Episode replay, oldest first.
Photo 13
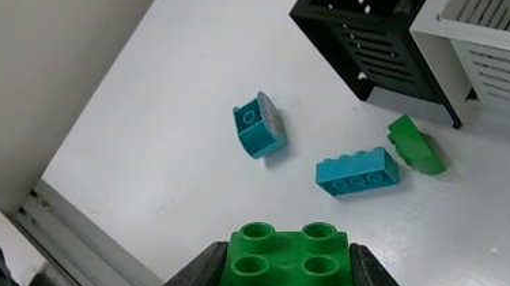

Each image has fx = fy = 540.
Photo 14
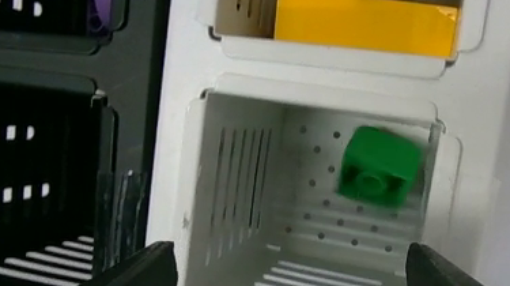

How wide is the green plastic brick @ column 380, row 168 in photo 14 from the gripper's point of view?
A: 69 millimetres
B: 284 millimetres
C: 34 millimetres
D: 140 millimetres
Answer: C
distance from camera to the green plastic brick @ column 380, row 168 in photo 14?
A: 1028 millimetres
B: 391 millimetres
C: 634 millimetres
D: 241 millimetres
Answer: D
